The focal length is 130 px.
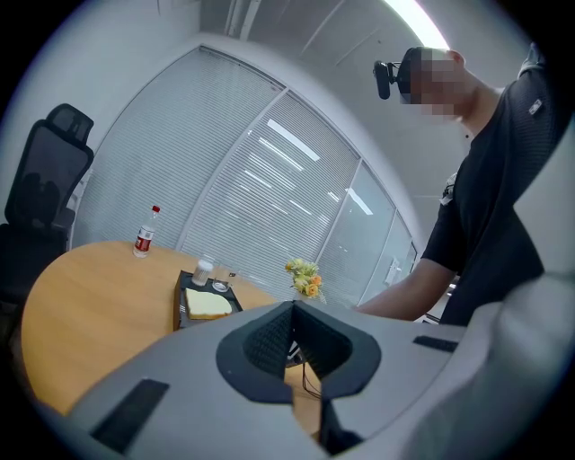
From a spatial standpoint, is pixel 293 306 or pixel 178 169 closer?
pixel 293 306

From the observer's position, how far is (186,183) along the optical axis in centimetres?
78.3

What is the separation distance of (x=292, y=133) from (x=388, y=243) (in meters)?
2.02

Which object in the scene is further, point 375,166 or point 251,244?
point 375,166

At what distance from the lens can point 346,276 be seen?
4.951ft

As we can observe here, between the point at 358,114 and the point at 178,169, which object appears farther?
the point at 358,114

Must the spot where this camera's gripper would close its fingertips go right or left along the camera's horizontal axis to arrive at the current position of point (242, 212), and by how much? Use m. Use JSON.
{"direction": "left", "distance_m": 0.356}

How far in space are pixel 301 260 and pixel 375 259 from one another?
66.28 inches

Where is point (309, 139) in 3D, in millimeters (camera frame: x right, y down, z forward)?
(187, -848, 1117)

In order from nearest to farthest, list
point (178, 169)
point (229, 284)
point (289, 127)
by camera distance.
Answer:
point (229, 284), point (178, 169), point (289, 127)

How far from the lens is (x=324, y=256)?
1328 millimetres

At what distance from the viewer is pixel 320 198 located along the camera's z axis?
4.023 feet

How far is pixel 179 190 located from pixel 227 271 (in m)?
0.76

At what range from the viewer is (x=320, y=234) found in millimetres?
1273

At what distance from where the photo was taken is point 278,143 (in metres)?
1.01

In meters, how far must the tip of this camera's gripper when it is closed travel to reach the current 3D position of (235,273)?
0.43

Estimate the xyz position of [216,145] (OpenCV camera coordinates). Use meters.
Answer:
(-0.536, -0.627, 0.825)

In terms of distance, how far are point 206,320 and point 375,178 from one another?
81.59 inches

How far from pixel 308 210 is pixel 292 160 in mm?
459

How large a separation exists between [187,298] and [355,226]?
5.195 ft

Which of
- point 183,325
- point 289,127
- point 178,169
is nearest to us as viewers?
point 183,325

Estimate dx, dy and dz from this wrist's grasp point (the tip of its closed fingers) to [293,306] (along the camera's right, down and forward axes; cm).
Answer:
(-0.5, 0.6, -1.3)

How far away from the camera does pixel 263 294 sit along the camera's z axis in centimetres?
81.5

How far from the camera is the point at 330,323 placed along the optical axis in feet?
0.22

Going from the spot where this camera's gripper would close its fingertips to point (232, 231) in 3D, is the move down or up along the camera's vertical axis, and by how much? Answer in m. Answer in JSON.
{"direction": "up", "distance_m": 0.048}

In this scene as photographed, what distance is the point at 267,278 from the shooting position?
1.10m

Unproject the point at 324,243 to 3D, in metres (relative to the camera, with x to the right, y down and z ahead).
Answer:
(0.346, 0.122, 1.295)
